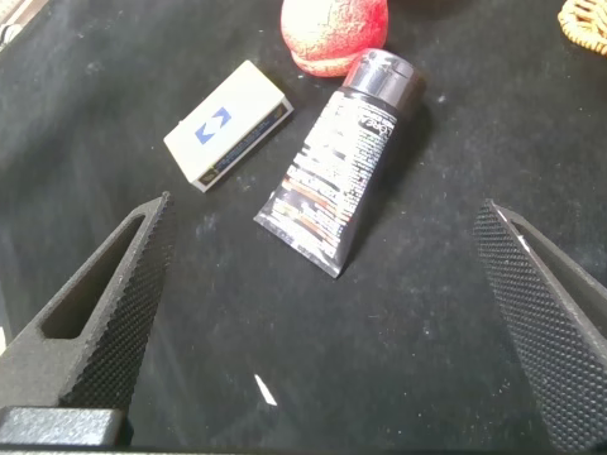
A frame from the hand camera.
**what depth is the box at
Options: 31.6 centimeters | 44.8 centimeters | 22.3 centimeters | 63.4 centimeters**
31.6 centimeters

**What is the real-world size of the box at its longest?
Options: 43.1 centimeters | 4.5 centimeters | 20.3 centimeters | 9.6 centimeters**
9.6 centimeters

